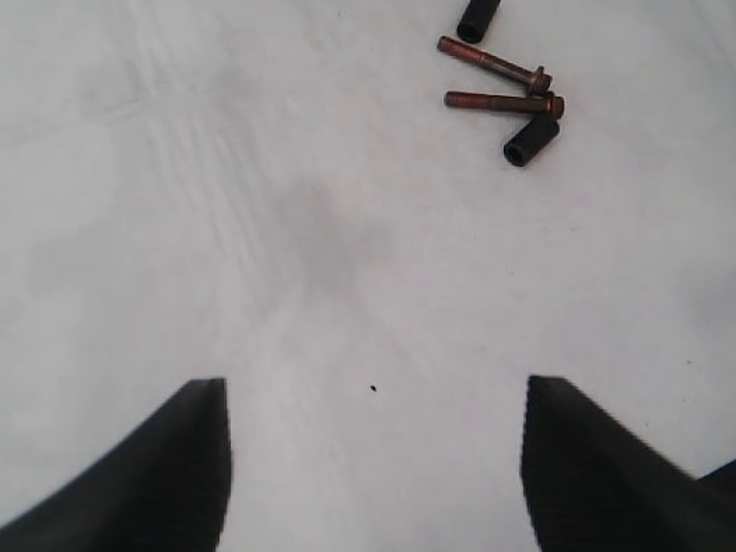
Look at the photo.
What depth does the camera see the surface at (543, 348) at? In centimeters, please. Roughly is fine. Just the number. 39
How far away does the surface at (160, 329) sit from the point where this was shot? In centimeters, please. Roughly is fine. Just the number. 35
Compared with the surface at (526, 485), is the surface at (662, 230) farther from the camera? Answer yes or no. yes
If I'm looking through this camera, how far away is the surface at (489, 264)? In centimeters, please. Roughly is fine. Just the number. 40
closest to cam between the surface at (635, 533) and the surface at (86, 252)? surface at (635, 533)
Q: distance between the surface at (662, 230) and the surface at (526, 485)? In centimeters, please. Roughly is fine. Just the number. 35
